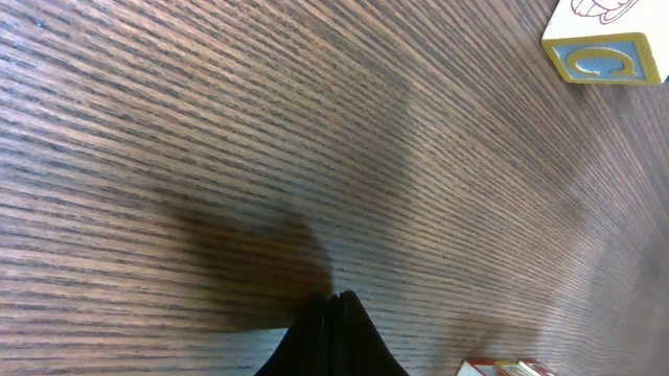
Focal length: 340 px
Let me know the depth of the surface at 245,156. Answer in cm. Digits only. 7.4
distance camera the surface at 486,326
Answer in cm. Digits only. 15.8
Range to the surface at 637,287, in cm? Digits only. 28.5
